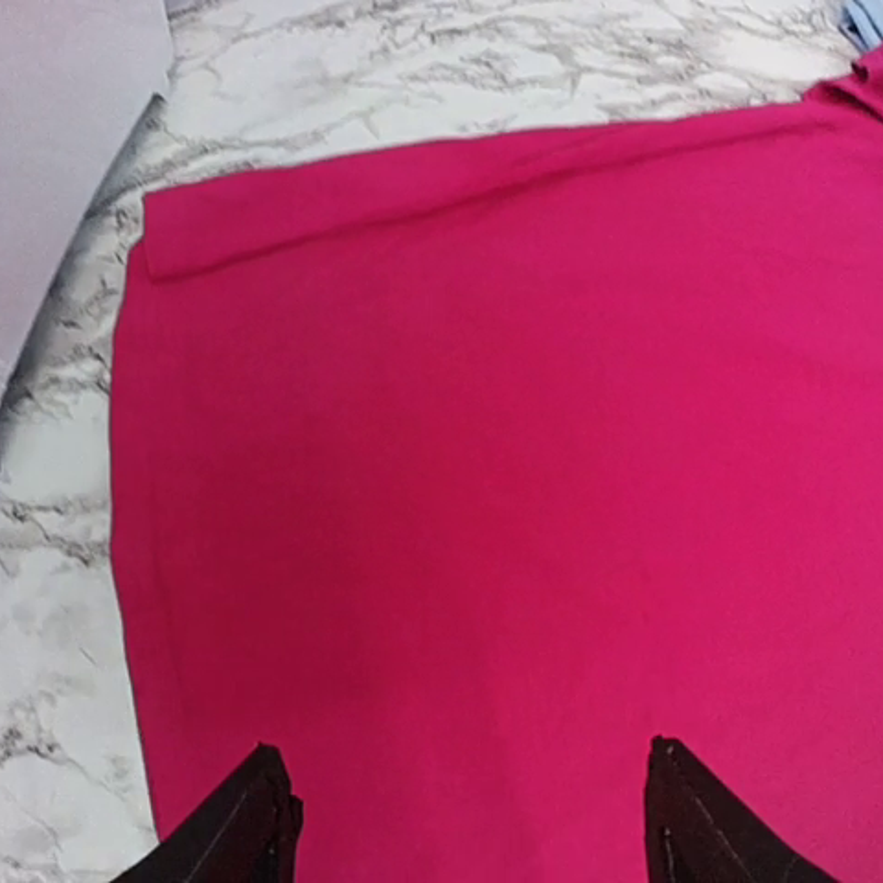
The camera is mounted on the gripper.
How far in front of the tool tip does the red cloth @ (543, 451) sit along the tool axis, ignoring sideways offset? Report lengths in millimeters. Return JSON. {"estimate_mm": 158}
Looking at the image, how far left or right of the fingertips is the red cloth @ (543, 451)? Report lengths in millimeters. Return JSON. Count right as positive. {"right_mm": 30}
